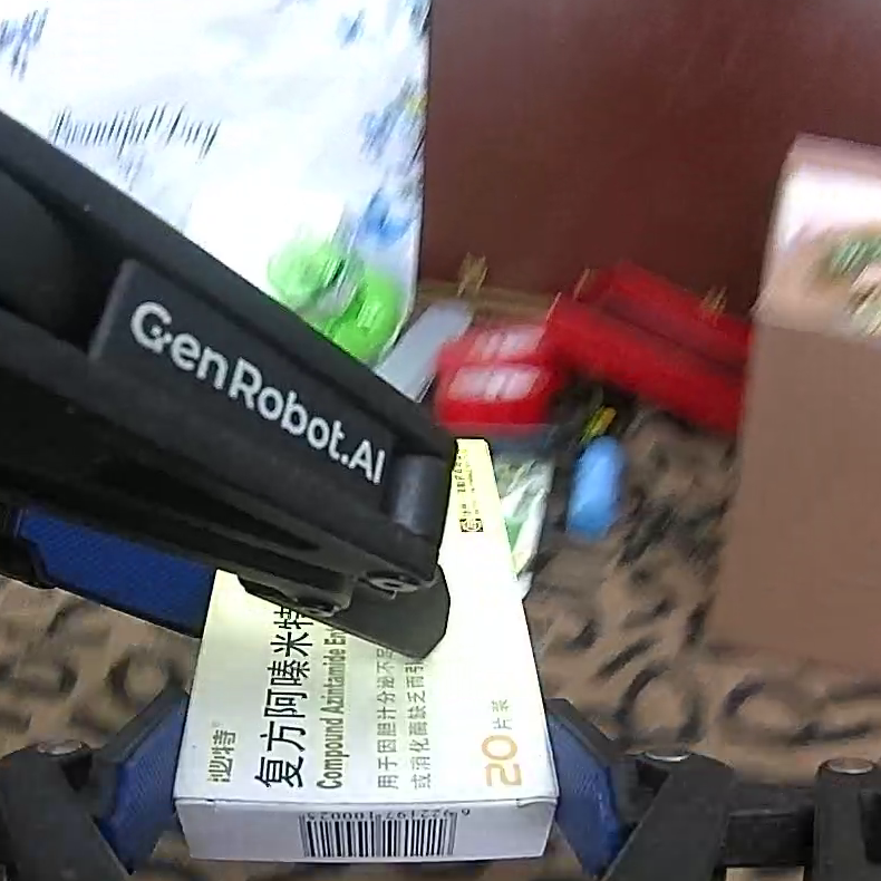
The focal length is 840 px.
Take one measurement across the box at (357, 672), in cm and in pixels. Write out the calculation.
Real size ≈ 5.5 cm
Edge pixels: (191, 701), (529, 644)
Apparent size = √((529 − 191)² + (701 − 644)²) = 343 px
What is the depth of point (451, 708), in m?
0.12
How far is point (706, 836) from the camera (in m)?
0.08
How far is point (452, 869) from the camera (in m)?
0.19
